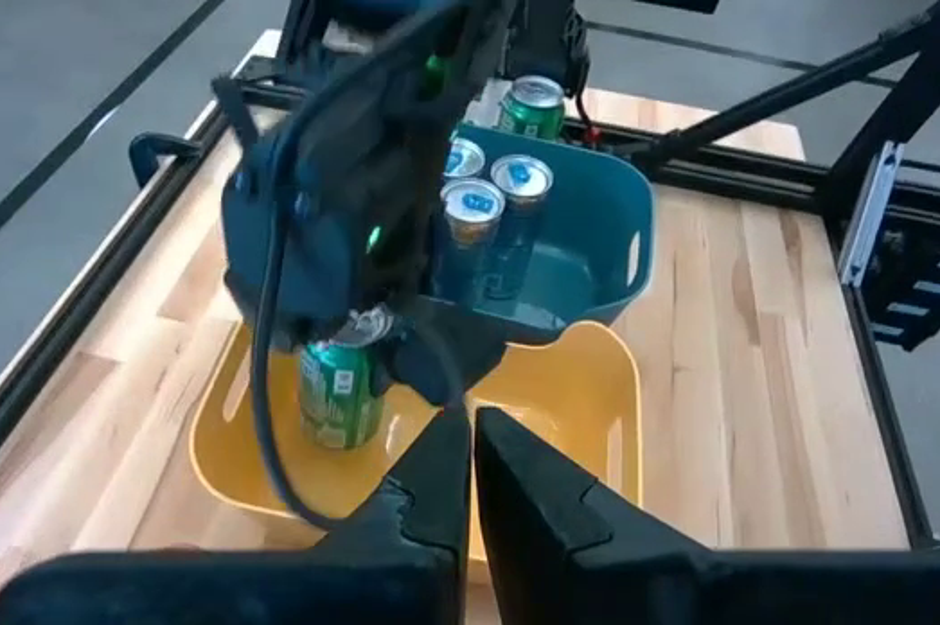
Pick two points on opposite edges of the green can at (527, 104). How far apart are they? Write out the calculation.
Physical span ≈ 6.0 cm
Endpoints: (504, 100), (562, 111)
Span in the image = √((562 - 504)² + (111 - 100)²) = 59 px
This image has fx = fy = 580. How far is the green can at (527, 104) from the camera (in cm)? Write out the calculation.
Distance from the camera = focal length × physical span / span in the image = 580 × 6.0 / 59 = 59.0 cm
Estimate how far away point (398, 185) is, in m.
0.23
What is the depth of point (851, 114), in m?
2.32
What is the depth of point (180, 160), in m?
0.65
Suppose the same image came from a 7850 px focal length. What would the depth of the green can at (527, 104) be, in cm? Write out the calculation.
Distance from the camera = focal length × physical span / span in the image = 7850 × 6.0 / 59 = 798.3 cm
